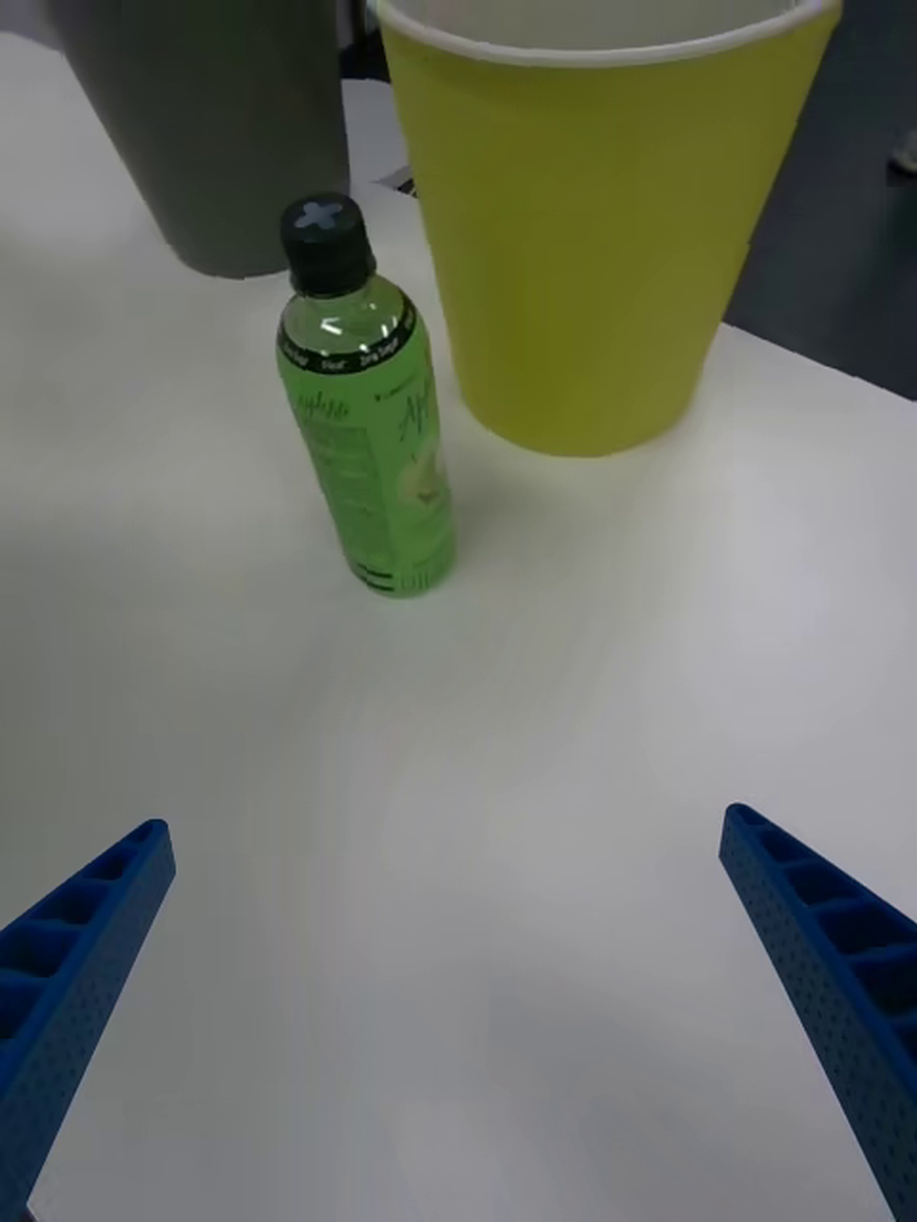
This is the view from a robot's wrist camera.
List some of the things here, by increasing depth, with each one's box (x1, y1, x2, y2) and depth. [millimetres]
- green bottle: [277, 193, 455, 598], 284 mm
- yellow bucket: [380, 0, 841, 454], 297 mm
- dark gray bucket: [50, 0, 348, 277], 473 mm

